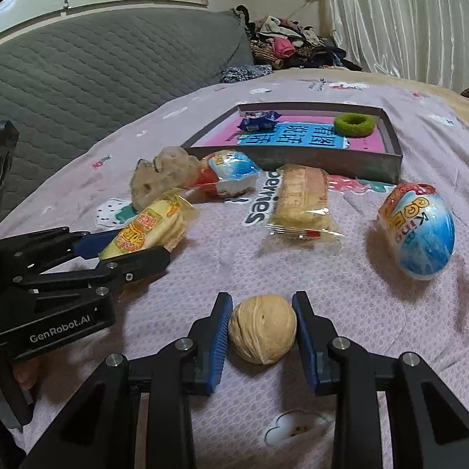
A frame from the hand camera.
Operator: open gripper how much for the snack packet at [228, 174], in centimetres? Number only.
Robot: 6.2
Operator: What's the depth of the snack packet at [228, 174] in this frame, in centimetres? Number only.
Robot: 22.5
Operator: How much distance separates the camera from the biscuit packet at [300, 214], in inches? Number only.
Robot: 6.5
